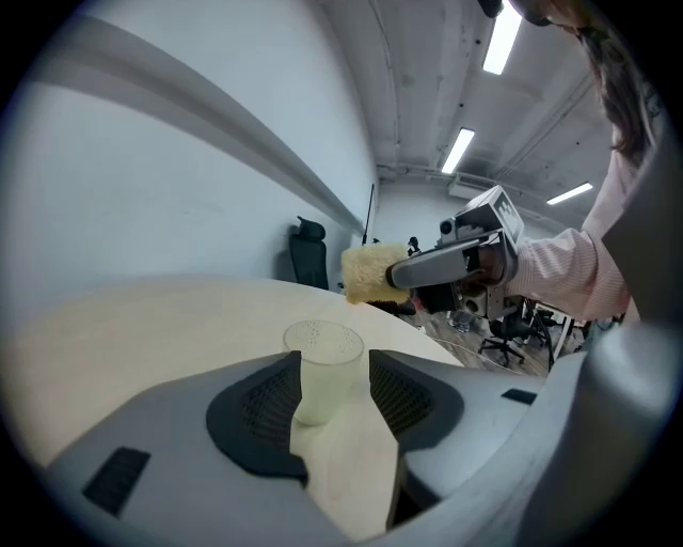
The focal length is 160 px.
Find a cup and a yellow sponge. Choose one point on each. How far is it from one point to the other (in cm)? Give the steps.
Cup: pixel (331, 348), depth ≈ 16.3 cm
Yellow sponge: pixel (364, 265), depth ≈ 16.0 cm
Gap across the image ≈ 9.6 cm
Depth gap = 16.3 - 16.0 = 0.3 cm
Straight-line distance = sqrt(gap across the image^2 + depth gap^2) = sqrt(9.6^2 + 0.3^2) = 9.6 cm
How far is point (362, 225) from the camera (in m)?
2.61
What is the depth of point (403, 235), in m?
3.73
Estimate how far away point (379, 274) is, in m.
0.15
